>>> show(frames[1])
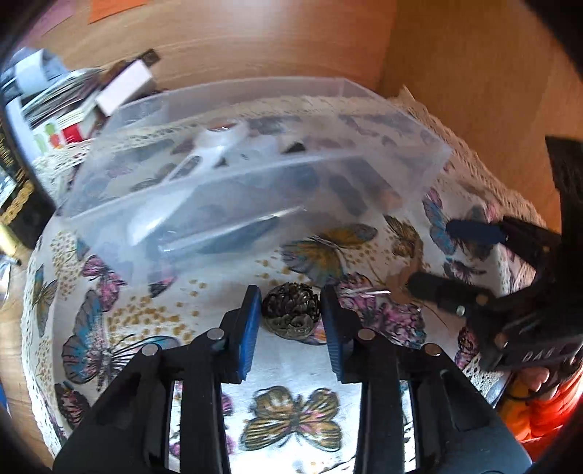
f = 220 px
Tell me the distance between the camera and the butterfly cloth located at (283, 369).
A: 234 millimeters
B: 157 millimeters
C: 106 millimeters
C
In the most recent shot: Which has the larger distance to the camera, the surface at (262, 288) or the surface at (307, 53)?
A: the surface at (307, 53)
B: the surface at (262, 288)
A
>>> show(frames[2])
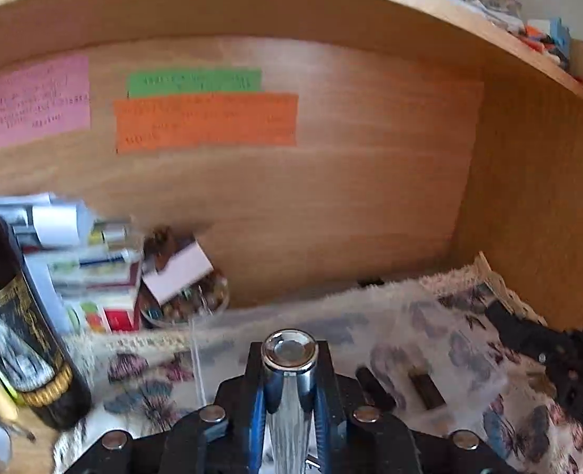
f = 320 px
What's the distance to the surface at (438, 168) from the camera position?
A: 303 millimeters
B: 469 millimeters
B
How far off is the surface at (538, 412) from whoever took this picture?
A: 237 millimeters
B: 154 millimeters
A
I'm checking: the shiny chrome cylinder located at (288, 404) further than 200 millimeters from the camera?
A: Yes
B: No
B
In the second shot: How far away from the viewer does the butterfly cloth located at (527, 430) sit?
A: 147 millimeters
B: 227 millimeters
B
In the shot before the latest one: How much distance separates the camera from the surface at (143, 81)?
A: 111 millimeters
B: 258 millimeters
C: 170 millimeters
C
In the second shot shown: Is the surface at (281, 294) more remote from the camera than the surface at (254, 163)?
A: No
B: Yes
B
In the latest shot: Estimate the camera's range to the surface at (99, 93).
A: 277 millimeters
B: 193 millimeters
A
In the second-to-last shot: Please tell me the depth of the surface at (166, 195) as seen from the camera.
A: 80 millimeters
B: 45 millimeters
A
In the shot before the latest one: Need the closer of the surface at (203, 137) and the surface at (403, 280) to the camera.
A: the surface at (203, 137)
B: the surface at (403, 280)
B
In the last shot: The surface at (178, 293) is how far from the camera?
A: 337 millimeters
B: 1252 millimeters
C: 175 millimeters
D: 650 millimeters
A
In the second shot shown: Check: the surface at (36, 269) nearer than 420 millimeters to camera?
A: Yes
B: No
A
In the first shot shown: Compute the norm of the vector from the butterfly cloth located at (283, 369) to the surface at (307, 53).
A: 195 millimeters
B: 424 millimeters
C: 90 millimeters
B
